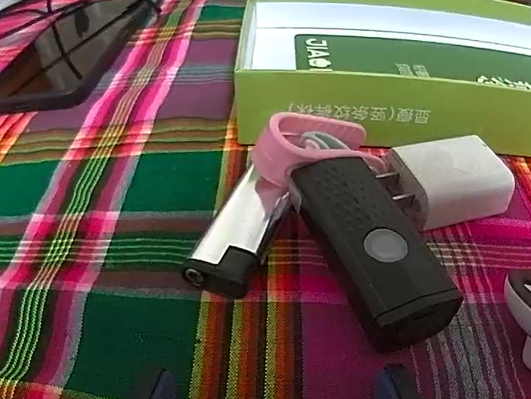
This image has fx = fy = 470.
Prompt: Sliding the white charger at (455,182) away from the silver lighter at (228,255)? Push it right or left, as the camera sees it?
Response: Right

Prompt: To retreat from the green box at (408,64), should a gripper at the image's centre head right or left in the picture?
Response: Left

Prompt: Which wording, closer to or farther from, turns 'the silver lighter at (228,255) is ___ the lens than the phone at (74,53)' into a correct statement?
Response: Closer to

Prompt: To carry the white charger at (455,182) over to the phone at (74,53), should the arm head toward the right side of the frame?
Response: No

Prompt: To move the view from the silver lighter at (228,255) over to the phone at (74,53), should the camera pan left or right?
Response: Left

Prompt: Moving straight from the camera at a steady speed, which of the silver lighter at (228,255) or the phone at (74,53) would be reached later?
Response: The phone

